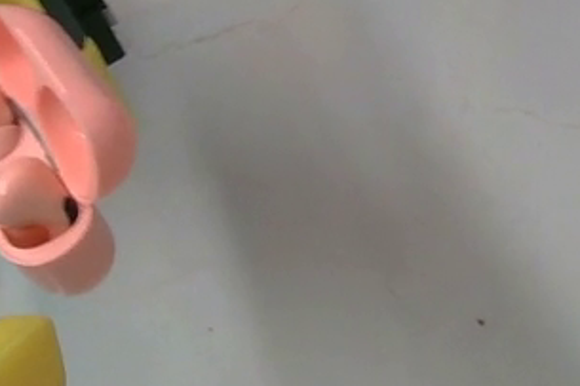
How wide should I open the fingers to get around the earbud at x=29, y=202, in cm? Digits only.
1.5

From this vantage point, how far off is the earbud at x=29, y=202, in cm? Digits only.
15.7

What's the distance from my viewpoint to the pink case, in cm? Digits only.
15.3

